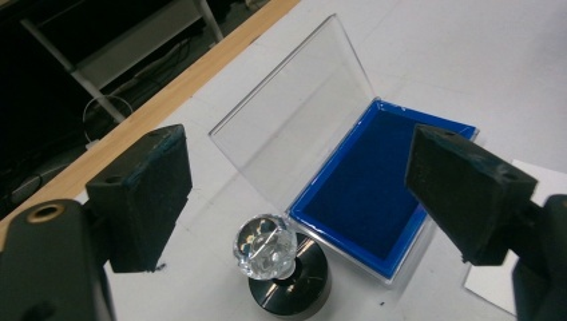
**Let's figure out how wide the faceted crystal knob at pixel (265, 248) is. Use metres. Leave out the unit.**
0.033

